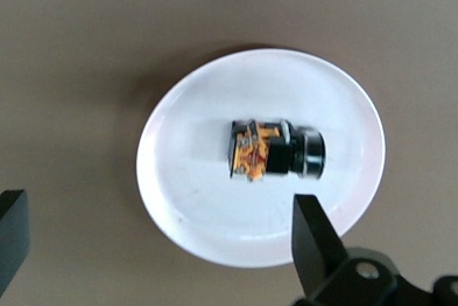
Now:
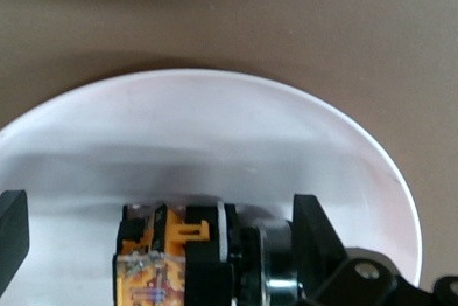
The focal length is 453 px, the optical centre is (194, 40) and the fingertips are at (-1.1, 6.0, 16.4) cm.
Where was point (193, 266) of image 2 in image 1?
[272, 145]
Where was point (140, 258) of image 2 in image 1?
[247, 140]
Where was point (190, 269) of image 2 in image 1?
[270, 147]
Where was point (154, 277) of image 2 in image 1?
[252, 150]
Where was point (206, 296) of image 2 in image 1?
[277, 163]
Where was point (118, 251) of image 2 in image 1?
[235, 138]
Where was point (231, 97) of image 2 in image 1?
[293, 65]
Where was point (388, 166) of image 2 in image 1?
[371, 107]
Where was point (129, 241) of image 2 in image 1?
[239, 133]
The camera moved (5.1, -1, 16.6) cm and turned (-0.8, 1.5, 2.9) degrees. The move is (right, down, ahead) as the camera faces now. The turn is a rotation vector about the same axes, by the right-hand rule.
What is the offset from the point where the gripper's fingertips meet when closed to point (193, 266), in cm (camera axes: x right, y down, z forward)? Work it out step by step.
Match in image 1: (272, 145)
Lens distortion: small
With the camera's turn undone = (272, 145) rotated by (0.8, -1.5, -2.9) degrees = (265, 134)
Disparity in y = 134 - 266 = -132 px
Pixels from centre = 134 - 40 = 94 px
Depth = (focal length * move down - pixels from centre * move ahead) / disparity = (453 * (-1) - 94 * 16.6) / (-132) = (-453 - 1560.4) / (-132) = -2013.4 / (-132) = 15.3 cm
Right of the camera = (x - centre x) * depth / focal length = (193 - 194) * 15.3 / 453 = 0.0 cm
Down from the camera = (y - centre y) * depth / focal length = (266 - 40) * 15.3 / 453 = 7.6 cm
From the fingertips = (right, down, depth) - fingertips = (0.0, 7.6, 15.3) - (-1.1, 6.0, 16.4) = (1.1, 1.6, -1.1) cm
Would the fingertips close on that exact spot? maybe
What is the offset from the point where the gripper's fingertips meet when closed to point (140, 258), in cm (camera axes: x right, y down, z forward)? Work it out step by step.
Match in image 1: (247, 140)
Lens distortion: small
With the camera's turn undone = (247, 140) rotated by (0.8, -1.5, -2.9) degrees = (240, 131)
Disparity in y = 131 - 258 = -127 px
Pixels from centre = 131 - 40 = 91 px
Depth = (focal length * move down - pixels from centre * move ahead) / disparity = (453 * (-1) - 91 * 16.6) / (-127) = (-453 - 1510.6) / (-127) = -1963.6 / (-127) = 15.5 cm
Right of the camera = (x - centre x) * depth / focal length = (140 - 194) * 15.5 / 453 = -1.8 cm
Down from the camera = (y - centre y) * depth / focal length = (258 - 40) * 15.5 / 453 = 7.5 cm
From the fingertips = (right, down, depth) - fingertips = (-1.8, 7.5, 15.5) - (-1.1, 6.0, 16.4) = (-0.7, 1.5, -0.9) cm
Would the fingertips close on that exact spot? maybe
